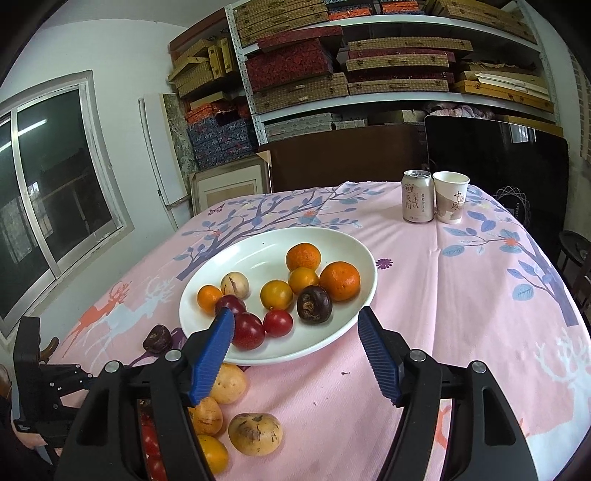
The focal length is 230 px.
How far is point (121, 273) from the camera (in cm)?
107.2
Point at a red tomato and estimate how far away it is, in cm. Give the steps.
Location: (277, 323)
Endpoints: (263, 323), (293, 323)
Apparent span = 293 - 263 = 30 px
Real span ≈ 3.0 cm
Distance = focal length · real span / apparent span = 230 · 3.0 / 30 = 23.0 cm
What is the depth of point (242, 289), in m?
0.289
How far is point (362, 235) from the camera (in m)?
0.390
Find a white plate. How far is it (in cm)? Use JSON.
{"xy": [259, 256], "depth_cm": 37.7}
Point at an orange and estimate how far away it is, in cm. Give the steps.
Location: (339, 278)
Endpoints: (328, 265), (354, 296)
Apparent span = √((354 - 328)² + (296 - 265)²) = 40 px
Real span ≈ 4.5 cm
Distance = focal length · real span / apparent span = 230 · 4.5 / 40 = 25.9 cm
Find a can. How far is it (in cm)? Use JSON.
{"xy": [417, 182], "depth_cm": 34.5}
